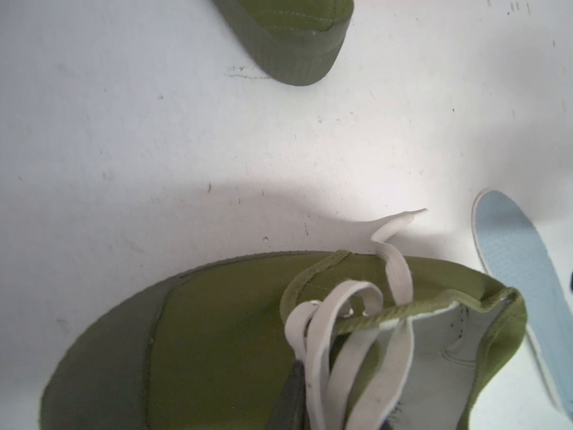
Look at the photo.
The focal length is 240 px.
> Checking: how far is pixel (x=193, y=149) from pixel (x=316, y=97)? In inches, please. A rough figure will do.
4 inches
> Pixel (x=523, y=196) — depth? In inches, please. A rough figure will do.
10 inches
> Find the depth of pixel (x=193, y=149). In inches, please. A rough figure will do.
6 inches
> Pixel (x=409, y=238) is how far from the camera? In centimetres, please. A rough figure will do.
20 centimetres
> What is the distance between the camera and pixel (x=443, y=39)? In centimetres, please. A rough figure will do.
24 centimetres
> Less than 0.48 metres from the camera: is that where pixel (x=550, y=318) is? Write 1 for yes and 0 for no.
1
